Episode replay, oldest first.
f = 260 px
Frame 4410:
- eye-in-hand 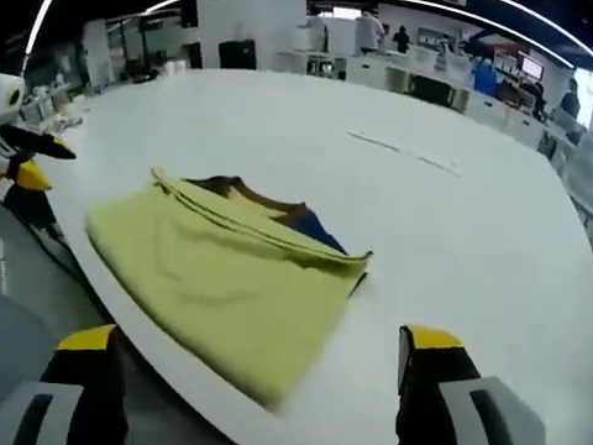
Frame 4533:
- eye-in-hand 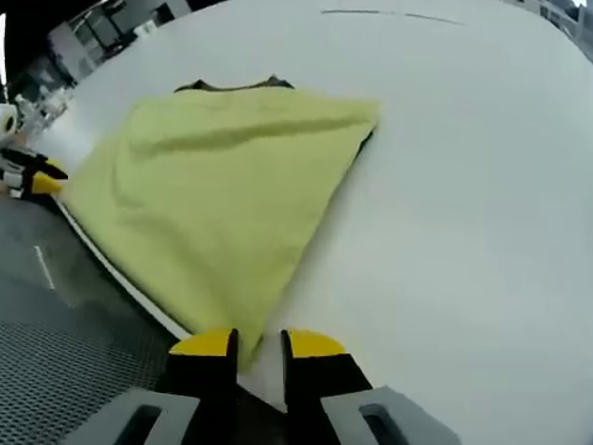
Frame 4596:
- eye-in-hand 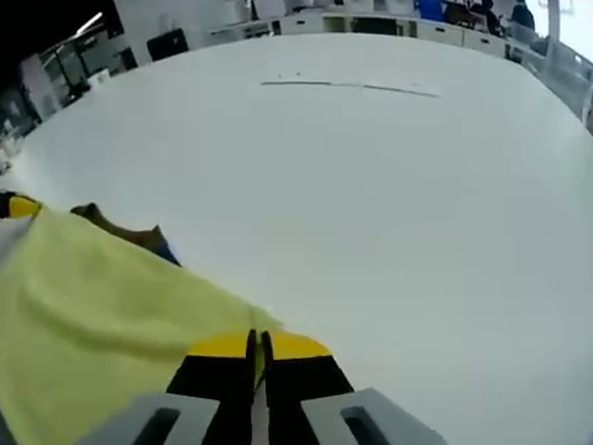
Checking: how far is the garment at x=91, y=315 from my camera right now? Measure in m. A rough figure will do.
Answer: 0.13 metres.
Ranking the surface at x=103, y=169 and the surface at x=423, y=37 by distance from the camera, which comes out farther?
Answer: The surface at x=423, y=37.
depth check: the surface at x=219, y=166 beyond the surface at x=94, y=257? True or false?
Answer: True.
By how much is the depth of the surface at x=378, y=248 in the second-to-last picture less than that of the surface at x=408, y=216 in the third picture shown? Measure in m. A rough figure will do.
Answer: 0.04 metres.
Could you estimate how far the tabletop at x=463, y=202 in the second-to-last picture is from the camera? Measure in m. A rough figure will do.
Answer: 0.14 metres.
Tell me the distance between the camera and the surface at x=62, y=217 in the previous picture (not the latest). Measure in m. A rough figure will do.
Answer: 0.24 metres.
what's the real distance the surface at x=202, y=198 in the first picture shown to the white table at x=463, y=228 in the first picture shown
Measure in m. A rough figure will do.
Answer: 0.40 metres.
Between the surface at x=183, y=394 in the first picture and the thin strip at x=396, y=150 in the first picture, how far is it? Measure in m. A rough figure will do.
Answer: 0.56 metres.
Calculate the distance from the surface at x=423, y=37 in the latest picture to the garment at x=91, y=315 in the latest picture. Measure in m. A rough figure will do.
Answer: 2.33 metres.
